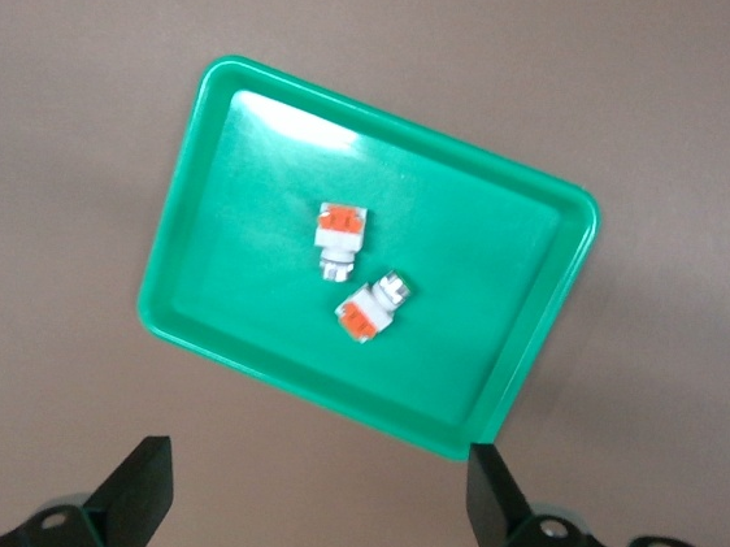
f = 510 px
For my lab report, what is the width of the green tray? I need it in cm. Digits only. 33.2
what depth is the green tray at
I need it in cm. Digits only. 42.3
